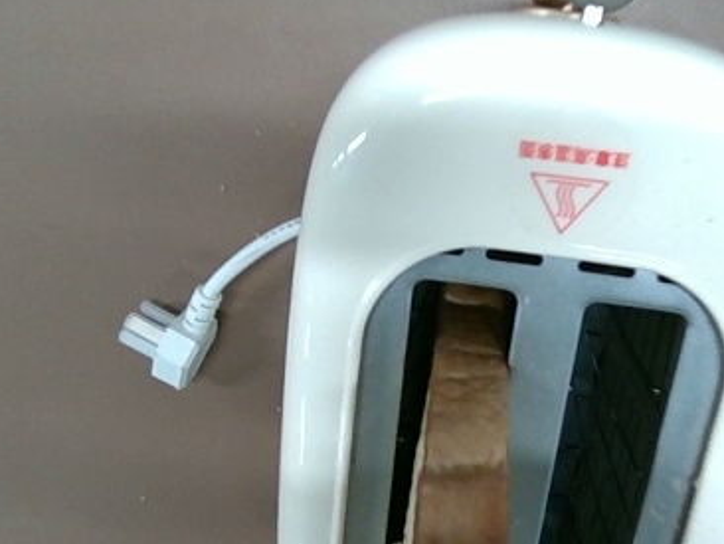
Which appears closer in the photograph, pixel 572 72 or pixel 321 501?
pixel 572 72

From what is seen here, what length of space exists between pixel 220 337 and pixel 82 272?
0.228 ft

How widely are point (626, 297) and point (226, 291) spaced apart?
0.221 meters

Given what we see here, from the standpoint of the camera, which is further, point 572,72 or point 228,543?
point 228,543

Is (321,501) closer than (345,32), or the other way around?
(321,501)

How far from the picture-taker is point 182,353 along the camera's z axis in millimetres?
343

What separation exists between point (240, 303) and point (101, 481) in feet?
0.418

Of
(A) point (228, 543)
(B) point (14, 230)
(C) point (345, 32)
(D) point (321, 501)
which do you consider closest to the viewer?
(D) point (321, 501)

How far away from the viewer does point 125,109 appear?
1.138 feet

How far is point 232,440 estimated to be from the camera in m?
0.383

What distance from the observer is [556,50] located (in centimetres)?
16.3

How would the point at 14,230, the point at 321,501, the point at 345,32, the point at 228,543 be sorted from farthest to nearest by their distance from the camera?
the point at 228,543 > the point at 14,230 > the point at 345,32 > the point at 321,501

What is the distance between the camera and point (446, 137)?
0.167 meters

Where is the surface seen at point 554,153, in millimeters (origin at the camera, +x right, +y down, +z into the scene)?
(42, -25, 164)

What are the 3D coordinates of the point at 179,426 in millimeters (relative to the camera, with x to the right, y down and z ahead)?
(-90, 77, 386)

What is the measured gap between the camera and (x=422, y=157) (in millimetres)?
169

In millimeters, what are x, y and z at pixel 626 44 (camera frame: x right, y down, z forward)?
(57, -49, 164)

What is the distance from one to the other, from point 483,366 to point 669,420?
0.163 ft

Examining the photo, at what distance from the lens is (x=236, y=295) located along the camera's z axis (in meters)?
0.361

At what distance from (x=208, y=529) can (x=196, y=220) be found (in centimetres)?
16.3

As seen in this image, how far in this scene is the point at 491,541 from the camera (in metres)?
0.147

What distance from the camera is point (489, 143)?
166 mm

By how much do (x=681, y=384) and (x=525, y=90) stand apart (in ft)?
0.266
